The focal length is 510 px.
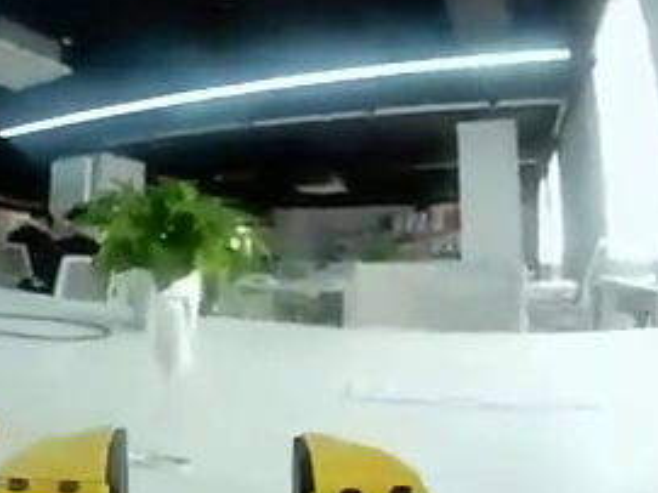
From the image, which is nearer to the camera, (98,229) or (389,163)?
(98,229)

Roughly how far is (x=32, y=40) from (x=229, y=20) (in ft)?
5.134

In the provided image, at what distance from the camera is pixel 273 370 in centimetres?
73.7

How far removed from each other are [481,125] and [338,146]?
1.522 m

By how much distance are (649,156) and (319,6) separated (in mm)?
2361

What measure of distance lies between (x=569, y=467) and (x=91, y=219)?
94.1 cm

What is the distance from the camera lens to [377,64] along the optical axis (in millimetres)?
3922

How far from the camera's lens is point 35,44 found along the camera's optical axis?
3.262m

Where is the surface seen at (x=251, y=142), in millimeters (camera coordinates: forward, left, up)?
(5238, 795, 1082)

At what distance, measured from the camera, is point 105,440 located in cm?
9.4

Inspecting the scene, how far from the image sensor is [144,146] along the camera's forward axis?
5.264 metres

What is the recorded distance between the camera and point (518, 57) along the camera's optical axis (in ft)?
12.416

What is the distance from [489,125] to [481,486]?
506.1 centimetres

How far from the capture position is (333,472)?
94 millimetres

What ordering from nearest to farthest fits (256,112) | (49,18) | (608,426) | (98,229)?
(608,426) < (98,229) < (49,18) < (256,112)

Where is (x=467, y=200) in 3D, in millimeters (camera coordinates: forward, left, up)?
(4954, -1372, 425)

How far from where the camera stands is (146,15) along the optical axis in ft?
10.314

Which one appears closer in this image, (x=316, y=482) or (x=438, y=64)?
(x=316, y=482)

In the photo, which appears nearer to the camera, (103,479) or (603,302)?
(103,479)

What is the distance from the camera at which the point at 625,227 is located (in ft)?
10.467

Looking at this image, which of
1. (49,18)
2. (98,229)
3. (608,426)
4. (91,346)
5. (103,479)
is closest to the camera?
(103,479)

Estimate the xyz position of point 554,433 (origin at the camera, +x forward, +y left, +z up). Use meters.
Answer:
(0.423, -0.213, -0.173)

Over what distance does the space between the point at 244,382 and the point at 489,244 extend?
14.775ft
